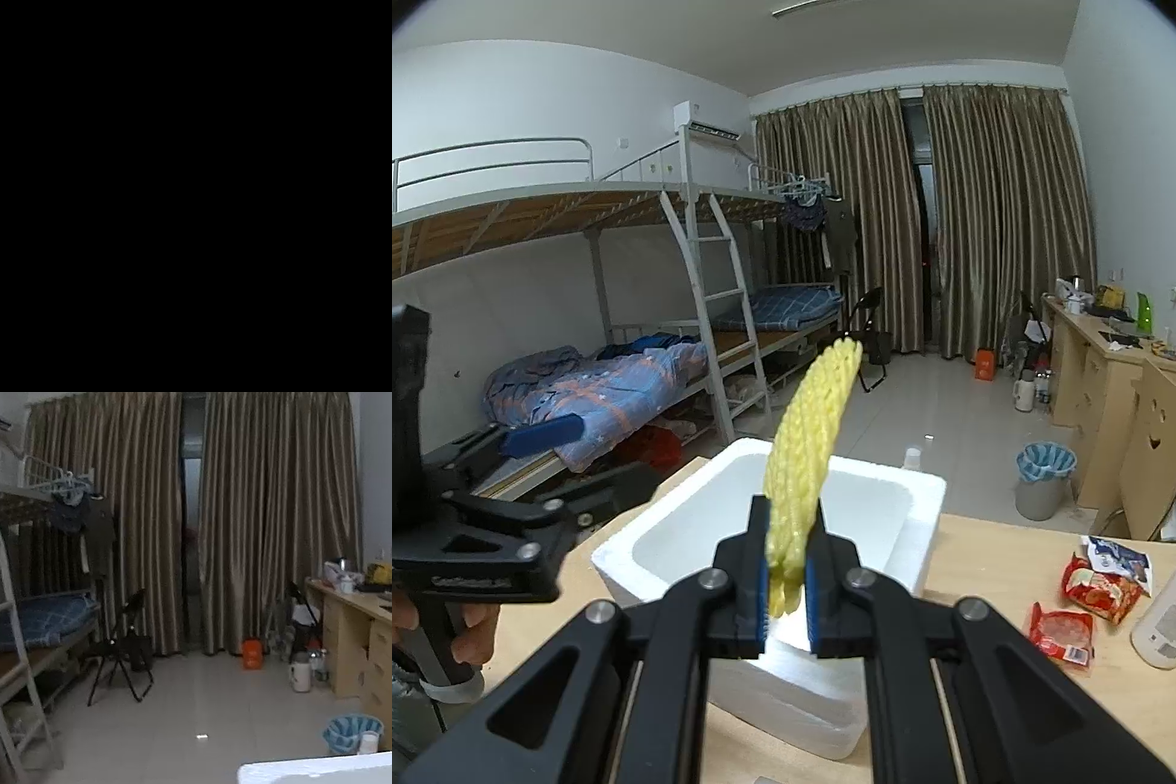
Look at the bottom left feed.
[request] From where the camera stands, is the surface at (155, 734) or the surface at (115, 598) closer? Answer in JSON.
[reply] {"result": "surface at (155, 734)"}
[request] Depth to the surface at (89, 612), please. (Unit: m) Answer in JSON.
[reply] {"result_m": 3.29}
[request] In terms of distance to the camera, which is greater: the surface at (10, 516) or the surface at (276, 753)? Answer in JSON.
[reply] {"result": "surface at (10, 516)"}
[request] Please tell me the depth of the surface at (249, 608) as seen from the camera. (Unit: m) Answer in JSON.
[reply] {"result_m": 3.53}
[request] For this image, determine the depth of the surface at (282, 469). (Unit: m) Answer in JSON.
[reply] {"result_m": 3.40}
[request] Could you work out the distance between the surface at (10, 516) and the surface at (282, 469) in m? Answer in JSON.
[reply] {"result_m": 2.37}
